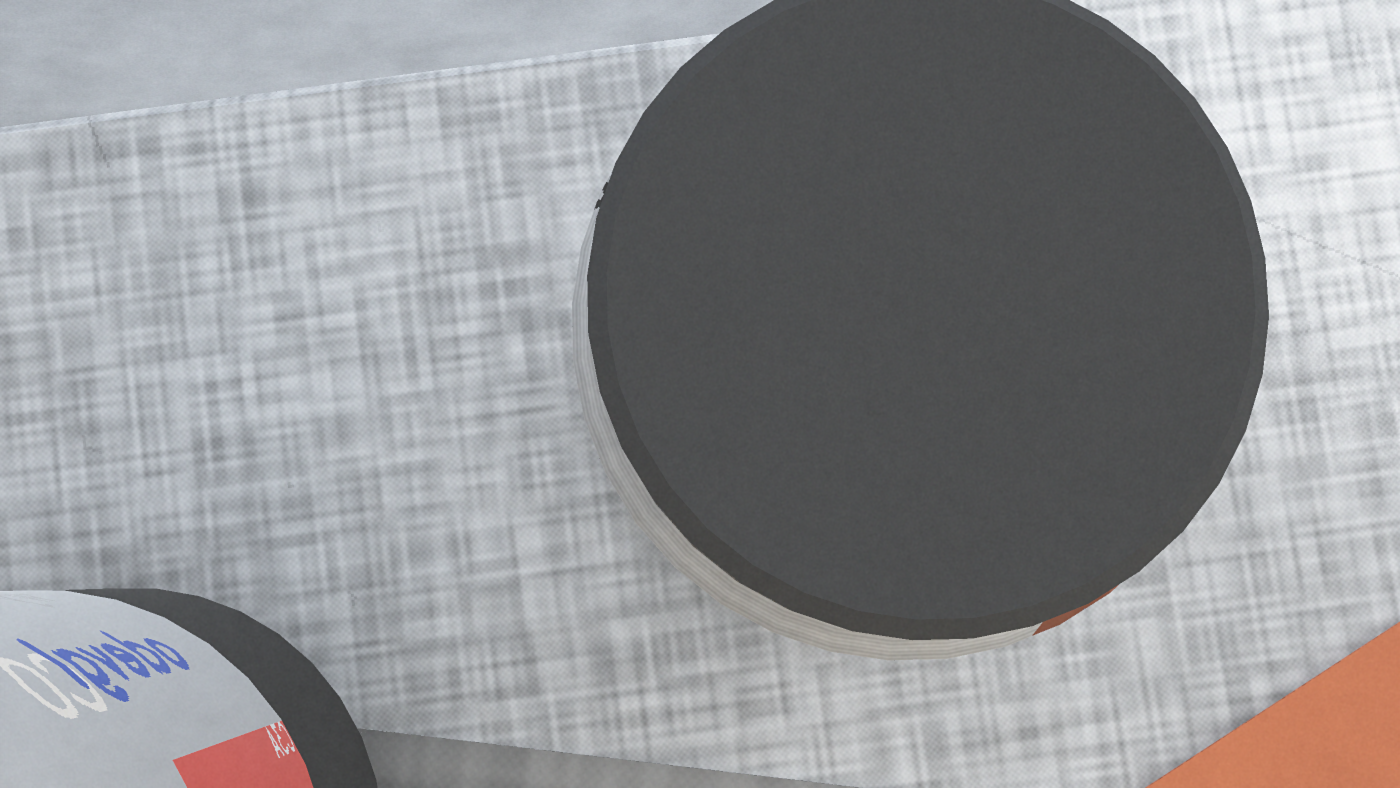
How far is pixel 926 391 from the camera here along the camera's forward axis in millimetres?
152

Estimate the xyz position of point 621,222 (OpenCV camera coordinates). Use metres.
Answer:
(-0.008, -0.016, 0.154)

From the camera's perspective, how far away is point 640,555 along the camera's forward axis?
278mm

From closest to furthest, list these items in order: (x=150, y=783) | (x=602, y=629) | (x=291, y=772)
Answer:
(x=150, y=783) < (x=291, y=772) < (x=602, y=629)

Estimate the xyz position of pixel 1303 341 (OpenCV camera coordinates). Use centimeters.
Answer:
(10.6, -0.9, 28.3)

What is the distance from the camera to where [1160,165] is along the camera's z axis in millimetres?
155

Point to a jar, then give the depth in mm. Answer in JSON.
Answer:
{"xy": [919, 319], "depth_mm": 153}

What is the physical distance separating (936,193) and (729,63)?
0.024m

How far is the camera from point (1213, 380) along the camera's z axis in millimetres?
153

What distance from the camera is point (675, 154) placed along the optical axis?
0.155 metres

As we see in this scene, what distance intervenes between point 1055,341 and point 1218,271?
1.7 centimetres

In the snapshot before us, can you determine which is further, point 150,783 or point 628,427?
point 150,783

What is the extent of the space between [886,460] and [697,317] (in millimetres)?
22

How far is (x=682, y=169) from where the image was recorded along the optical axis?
0.155m

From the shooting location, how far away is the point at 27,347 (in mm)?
282

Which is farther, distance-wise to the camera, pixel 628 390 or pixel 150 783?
pixel 150 783

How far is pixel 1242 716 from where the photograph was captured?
27.5 centimetres
